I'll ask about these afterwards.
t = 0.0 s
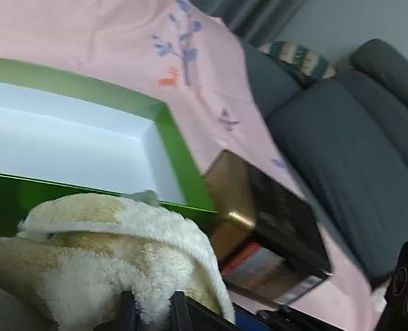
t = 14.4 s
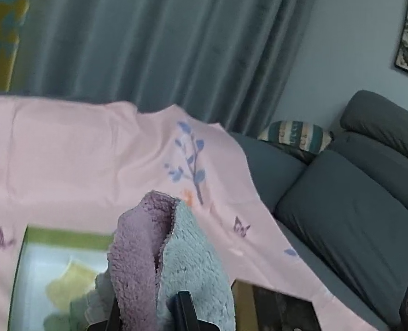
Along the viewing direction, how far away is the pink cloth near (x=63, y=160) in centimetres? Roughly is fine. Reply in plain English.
That's 57 centimetres.

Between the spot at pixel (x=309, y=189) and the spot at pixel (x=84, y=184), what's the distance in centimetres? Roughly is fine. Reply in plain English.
roughly 77 centimetres

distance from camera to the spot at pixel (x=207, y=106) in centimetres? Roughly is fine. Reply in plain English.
Maybe 134 centimetres.

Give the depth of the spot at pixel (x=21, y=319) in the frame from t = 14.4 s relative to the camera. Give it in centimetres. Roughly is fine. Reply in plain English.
I'd say 26 centimetres.

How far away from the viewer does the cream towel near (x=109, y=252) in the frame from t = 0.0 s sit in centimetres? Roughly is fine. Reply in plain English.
About 11 centimetres from the camera.

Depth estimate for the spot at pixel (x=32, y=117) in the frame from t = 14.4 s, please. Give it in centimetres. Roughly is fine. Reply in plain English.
That's 53 centimetres.

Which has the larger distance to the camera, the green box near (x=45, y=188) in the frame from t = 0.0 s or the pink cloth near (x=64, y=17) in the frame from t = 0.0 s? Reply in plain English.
Probably the pink cloth.

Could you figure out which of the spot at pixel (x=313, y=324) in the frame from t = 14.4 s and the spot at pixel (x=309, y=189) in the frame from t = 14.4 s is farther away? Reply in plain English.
The spot at pixel (x=309, y=189) in the frame from t = 14.4 s, I'd say.

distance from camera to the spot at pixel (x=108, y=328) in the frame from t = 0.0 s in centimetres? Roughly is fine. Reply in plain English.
Somewhere near 8 centimetres.

